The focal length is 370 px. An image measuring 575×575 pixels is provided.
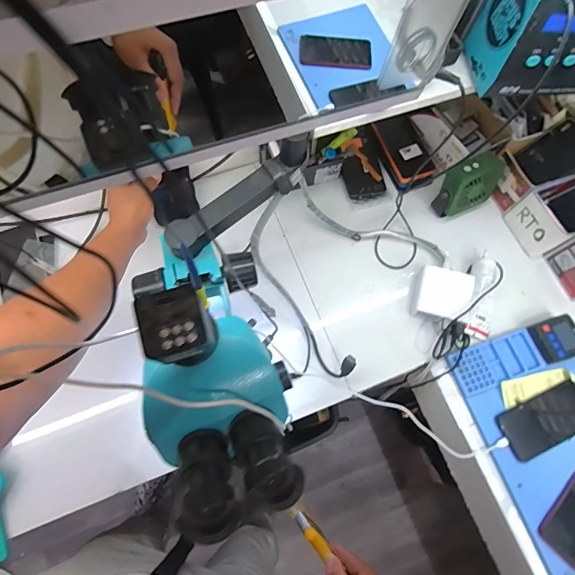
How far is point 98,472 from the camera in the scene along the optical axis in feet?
1.811

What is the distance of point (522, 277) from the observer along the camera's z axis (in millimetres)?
667

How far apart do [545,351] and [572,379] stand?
0.061 meters

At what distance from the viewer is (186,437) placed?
32.2 cm

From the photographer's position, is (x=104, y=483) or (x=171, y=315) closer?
(x=171, y=315)

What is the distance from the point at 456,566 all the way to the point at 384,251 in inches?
43.31

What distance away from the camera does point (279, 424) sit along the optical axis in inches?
13.24

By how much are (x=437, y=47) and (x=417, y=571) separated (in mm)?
1446

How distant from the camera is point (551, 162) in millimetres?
643

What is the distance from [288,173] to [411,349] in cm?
36.6

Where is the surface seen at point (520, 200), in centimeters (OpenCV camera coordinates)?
(41.6, -15.5, 65.7)

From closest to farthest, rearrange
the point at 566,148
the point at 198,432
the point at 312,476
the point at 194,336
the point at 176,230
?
the point at 194,336, the point at 198,432, the point at 176,230, the point at 566,148, the point at 312,476

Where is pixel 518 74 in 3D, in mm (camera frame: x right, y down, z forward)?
(255, -236, 409)

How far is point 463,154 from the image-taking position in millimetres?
667

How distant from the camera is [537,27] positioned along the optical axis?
1.198ft

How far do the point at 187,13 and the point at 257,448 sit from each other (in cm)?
28.5

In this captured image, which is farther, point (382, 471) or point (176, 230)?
point (382, 471)

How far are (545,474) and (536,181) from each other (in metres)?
0.478

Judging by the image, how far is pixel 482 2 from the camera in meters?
0.405

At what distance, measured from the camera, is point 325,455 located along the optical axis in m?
1.254

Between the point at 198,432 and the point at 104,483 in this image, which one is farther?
the point at 104,483

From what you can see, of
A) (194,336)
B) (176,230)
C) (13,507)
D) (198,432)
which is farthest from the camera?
(13,507)

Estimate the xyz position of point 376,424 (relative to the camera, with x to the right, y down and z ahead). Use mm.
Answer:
(320, 490, 1324)
